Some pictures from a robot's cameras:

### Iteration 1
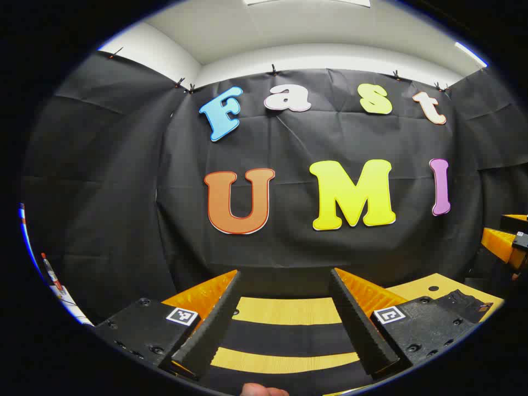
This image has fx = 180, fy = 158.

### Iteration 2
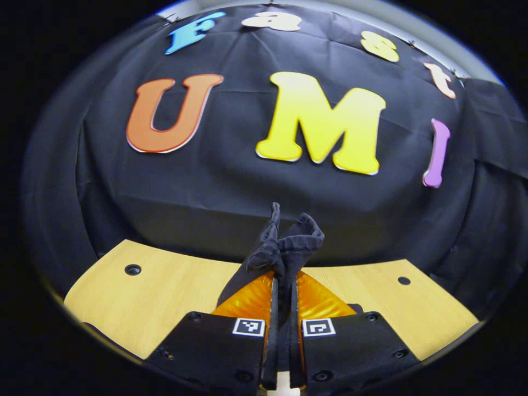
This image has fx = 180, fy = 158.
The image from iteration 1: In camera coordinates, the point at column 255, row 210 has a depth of 692 mm.
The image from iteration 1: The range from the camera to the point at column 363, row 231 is 612 mm.
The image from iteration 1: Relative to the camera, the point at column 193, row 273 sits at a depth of 699 mm.
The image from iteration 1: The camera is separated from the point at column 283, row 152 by 701 mm.
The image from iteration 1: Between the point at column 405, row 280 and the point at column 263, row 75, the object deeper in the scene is the point at column 263, row 75.
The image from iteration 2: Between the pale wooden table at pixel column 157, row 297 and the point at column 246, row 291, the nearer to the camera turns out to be the point at column 246, row 291.
